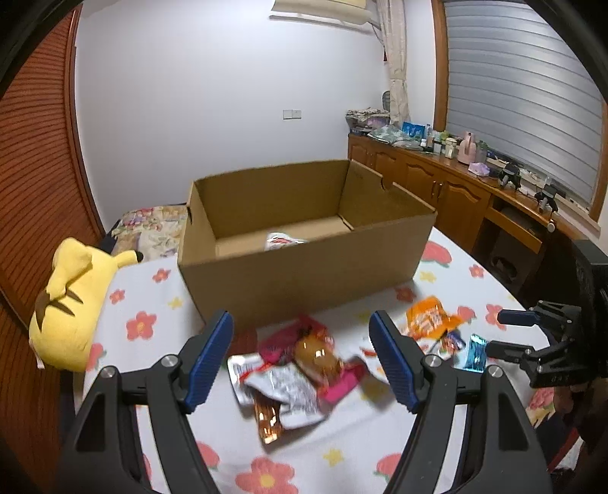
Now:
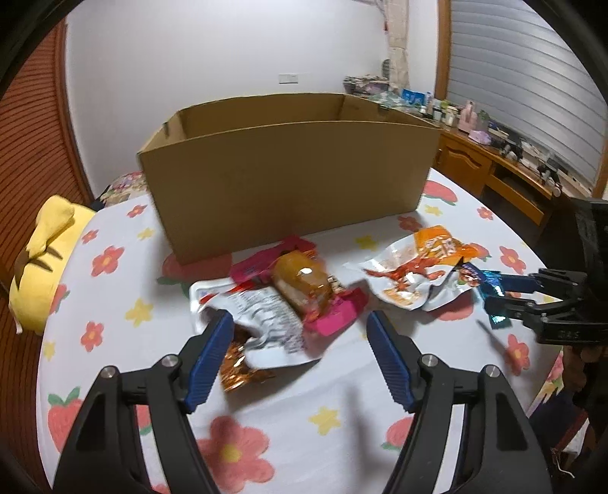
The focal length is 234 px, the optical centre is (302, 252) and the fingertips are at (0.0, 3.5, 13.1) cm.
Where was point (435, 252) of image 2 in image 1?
[423, 328]
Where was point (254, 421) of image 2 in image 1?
[283, 459]
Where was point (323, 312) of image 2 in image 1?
[332, 383]
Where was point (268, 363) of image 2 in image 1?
[294, 423]
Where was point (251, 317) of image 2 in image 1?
[281, 392]
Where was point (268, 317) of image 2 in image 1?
[293, 391]
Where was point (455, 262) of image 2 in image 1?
[439, 334]
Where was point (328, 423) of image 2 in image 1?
[335, 458]
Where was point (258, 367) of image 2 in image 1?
[288, 427]
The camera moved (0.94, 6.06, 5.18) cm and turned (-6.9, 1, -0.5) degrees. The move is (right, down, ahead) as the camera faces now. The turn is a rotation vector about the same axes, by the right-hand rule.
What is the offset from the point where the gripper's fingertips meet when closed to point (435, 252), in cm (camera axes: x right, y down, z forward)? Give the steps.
Match in image 1: (423, 328)
Lens distortion: too large to triangulate
Estimated depth ≈ 20.1 cm
Right of the camera ≈ 12.9 cm
Down from the camera ≈ 0.1 cm
Offset = (right, down, depth) - fingertips = (12.9, 0.1, 20.1) - (0.0, 3.5, 13.1) = (12.9, -3.4, 7.0) cm
Is that point where the fingertips would close? no
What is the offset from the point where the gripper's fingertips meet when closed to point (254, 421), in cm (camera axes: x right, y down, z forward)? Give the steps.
Match in image 1: (283, 459)
Lens distortion: too large to triangulate
Estimated depth ≈ 11.9 cm
Right of the camera ≈ -3.1 cm
Down from the camera ≈ 10.9 cm
Offset = (right, down, depth) - fingertips = (-3.1, 10.9, 11.9) - (0.0, 3.5, 13.1) = (-3.1, 7.4, -1.2) cm
Is that point where the fingertips would close? no
